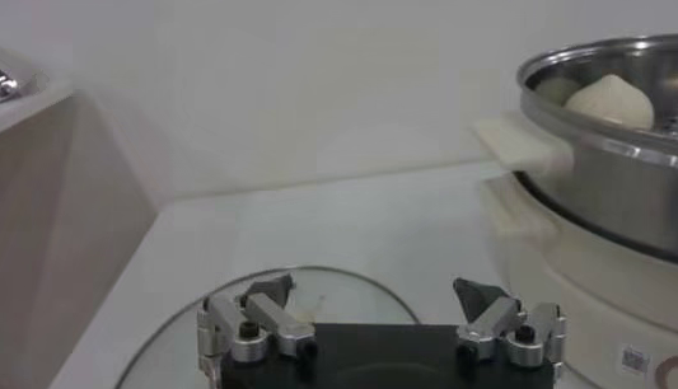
**Question:** Answer this for the image: the spot at (209, 249) closer to the camera than the spot at (120, 336)? (yes/no)
**Answer:** no

**Question:** Which object, the spot at (654, 387) or the spot at (473, 28), has more distance to the camera?
**Answer:** spot at (473, 28)

**Question:** In this image, is the spot at (457, 380) over 60 mm away from the camera? (yes/no)
**Answer:** yes

**Question:** Estimate the camera's range to the spot at (592, 45). (in mm)
**Answer:** 377

